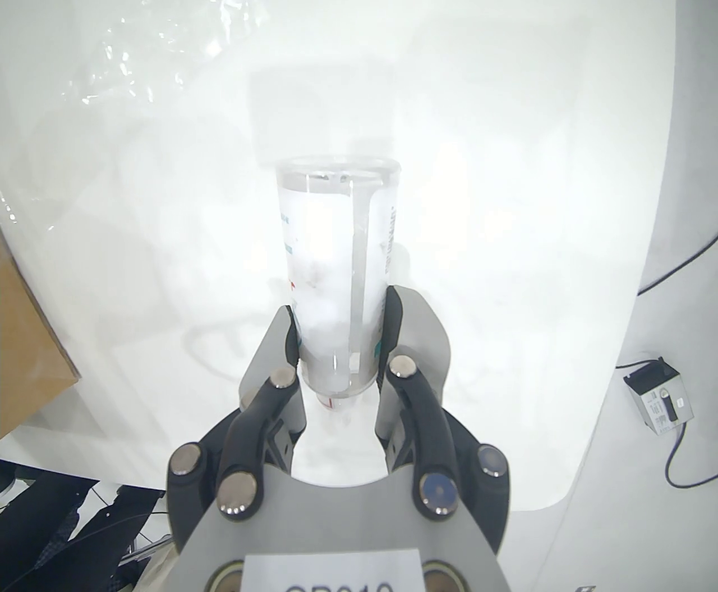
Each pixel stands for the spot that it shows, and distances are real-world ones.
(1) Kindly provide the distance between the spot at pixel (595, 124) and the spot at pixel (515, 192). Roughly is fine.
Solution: 4 cm
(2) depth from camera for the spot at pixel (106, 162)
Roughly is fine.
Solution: 15 cm
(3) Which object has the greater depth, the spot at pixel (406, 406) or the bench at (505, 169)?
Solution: the bench at (505, 169)
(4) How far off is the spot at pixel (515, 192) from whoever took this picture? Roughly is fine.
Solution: 12 cm
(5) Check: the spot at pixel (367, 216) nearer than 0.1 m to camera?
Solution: yes
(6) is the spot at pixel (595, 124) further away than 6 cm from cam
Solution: yes
